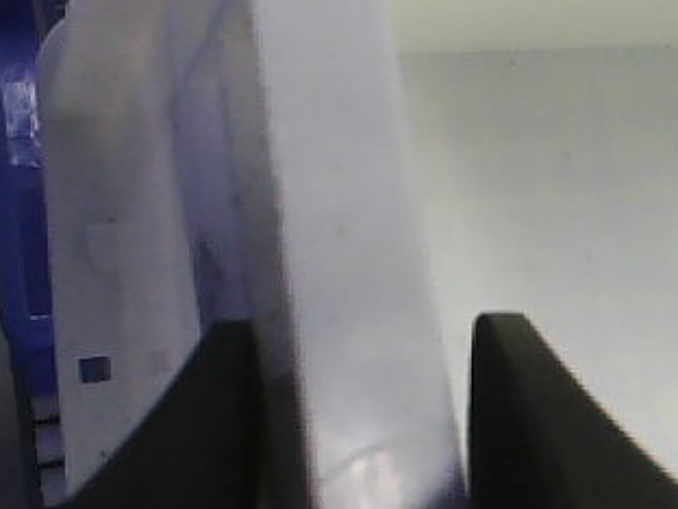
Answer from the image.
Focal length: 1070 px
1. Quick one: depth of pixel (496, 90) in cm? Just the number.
36
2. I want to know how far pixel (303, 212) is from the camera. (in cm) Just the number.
11
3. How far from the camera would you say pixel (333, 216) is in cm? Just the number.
11
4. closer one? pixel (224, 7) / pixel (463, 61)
pixel (224, 7)
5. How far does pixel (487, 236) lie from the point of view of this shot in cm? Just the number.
36
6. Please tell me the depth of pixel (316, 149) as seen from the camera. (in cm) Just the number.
11
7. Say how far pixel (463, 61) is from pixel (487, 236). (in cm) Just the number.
6
